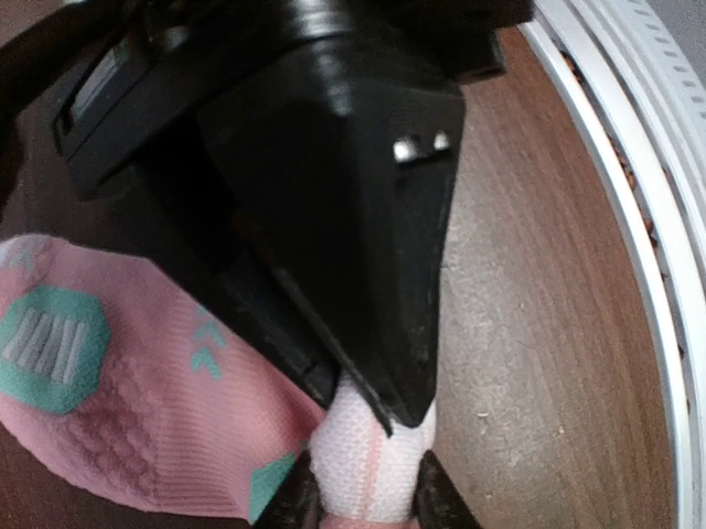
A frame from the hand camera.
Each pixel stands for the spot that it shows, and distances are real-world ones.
straight-line distance the spot at pixel (181, 337) to the spot at pixel (531, 304): 0.12 m.
sensor-to-spot at pixel (551, 128) distance: 0.13 m.
straight-line distance the spot at pixel (525, 369) to the spot at pixel (640, 248): 0.08 m.
range to the spot at pixel (640, 217): 0.13 m.
camera depth of the spot at pixel (525, 369): 0.12 m.
lens-to-spot at pixel (181, 337) distance: 0.11 m.
